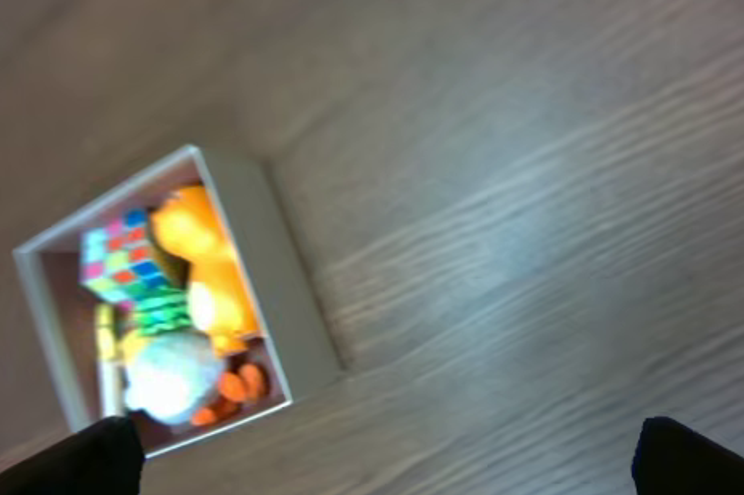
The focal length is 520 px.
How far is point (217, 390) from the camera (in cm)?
41.9
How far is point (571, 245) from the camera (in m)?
0.371
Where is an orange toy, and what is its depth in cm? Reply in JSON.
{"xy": [190, 233], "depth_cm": 40.1}
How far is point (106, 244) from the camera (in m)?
0.418
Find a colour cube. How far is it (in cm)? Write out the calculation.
Location: (130, 268)
Endpoints: (81, 282), (157, 247)
Apparent size = sqrt((157 - 81)**2 + (282 - 247)**2) = 84 px
Real size ~ 6.5 cm
Distance from the camera = focal length * real size / apparent size = 520 * 6.5 / 84 = 40.2 cm
